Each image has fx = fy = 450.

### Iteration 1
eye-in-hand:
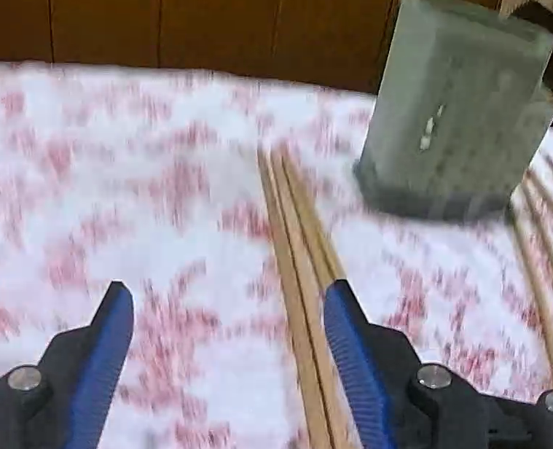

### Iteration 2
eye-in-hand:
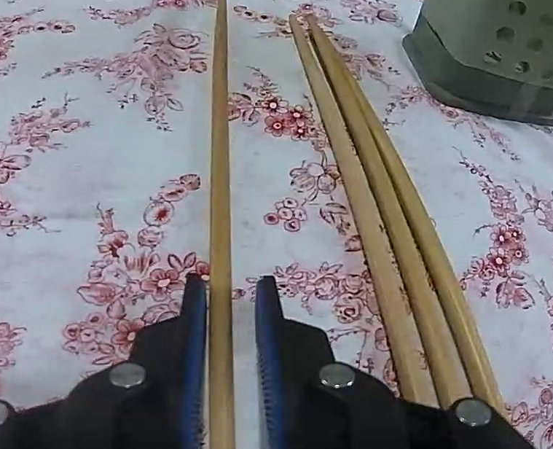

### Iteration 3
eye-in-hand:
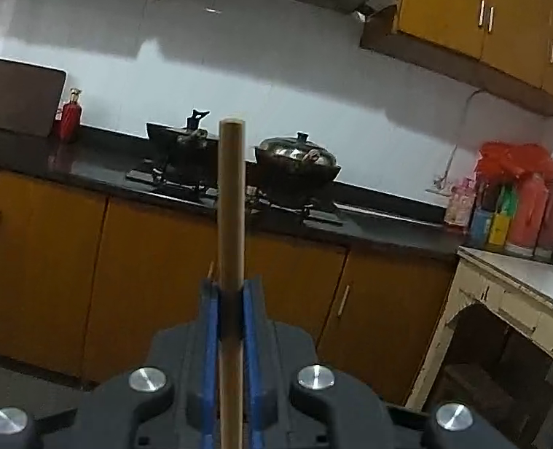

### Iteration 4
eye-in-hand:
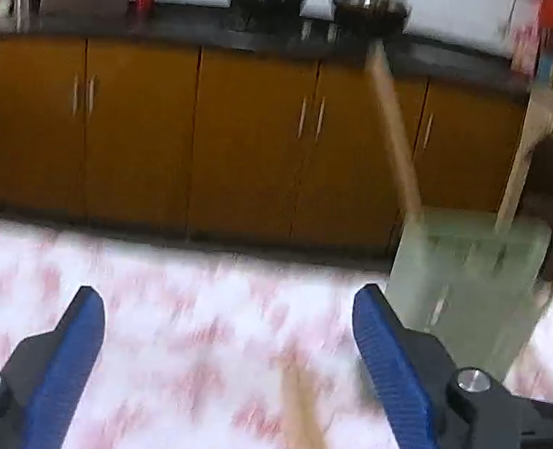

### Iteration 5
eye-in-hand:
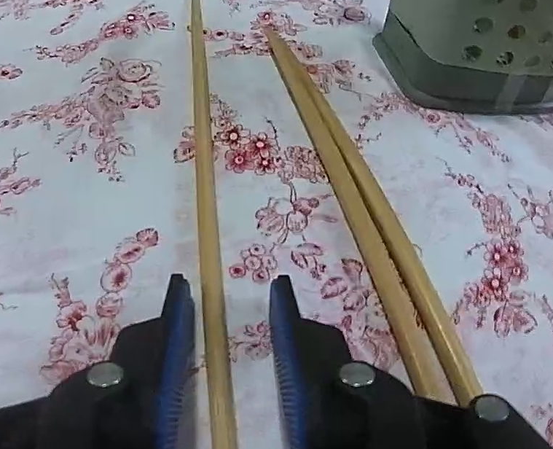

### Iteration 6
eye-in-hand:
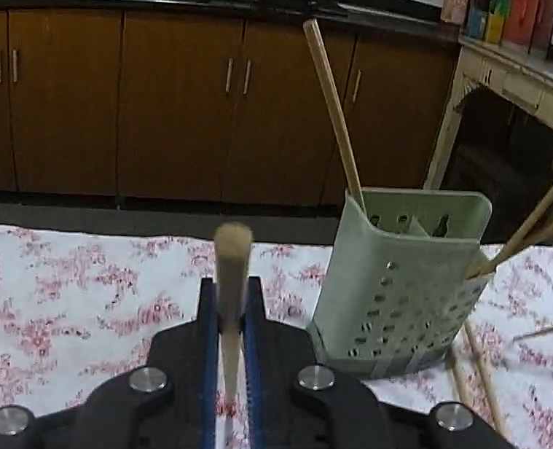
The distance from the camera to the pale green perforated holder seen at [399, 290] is 11.8 inches.
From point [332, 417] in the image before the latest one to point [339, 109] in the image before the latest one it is 5.5 inches.
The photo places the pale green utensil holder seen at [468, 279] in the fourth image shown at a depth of 10.6 inches.
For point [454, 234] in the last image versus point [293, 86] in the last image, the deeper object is point [293, 86] in the last image.
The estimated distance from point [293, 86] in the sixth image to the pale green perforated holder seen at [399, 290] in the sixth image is 48.8 inches.
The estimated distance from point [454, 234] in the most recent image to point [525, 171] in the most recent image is 48.8 inches.
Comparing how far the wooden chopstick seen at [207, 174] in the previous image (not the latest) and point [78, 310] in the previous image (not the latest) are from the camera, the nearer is point [78, 310] in the previous image (not the latest).
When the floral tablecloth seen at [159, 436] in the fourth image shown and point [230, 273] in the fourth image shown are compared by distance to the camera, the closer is the floral tablecloth seen at [159, 436] in the fourth image shown.
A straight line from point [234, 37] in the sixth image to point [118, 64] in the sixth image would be 14.8 inches long.
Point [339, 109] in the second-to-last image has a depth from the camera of 7.3 inches.
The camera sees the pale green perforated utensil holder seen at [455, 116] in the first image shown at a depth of 10.2 inches.
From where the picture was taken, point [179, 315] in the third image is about 54.2 inches away.
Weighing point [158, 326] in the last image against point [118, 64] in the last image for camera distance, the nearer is point [158, 326] in the last image.
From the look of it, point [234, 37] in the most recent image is 51.4 inches from the camera.
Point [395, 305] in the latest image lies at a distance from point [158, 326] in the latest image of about 7.5 inches.
